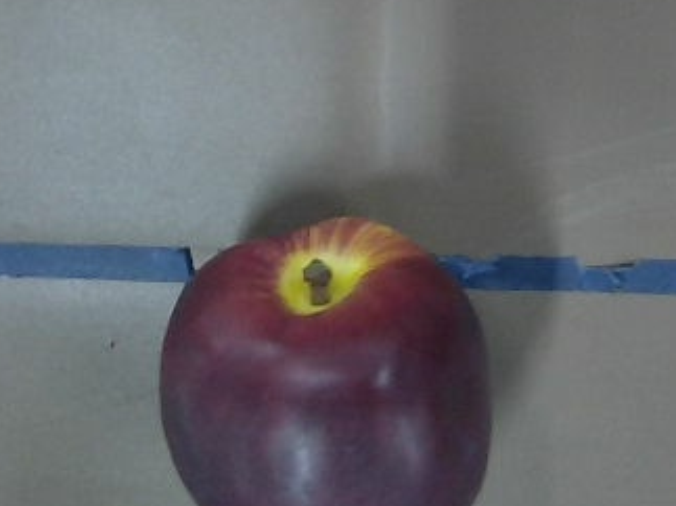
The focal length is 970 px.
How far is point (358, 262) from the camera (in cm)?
21.3
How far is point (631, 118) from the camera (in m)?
0.236
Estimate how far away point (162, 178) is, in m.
0.247
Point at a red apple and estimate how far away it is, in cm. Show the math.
Position in the image: (323, 375)
Edges: (174, 458), (486, 376)
Apparent span = √((486 − 174)² + (458 − 376)²) = 323 px
Real span ≈ 7.1 cm
Distance = focal length × real span ÷ apparent span = 970 × 7.1 ÷ 323 = 21.3 cm
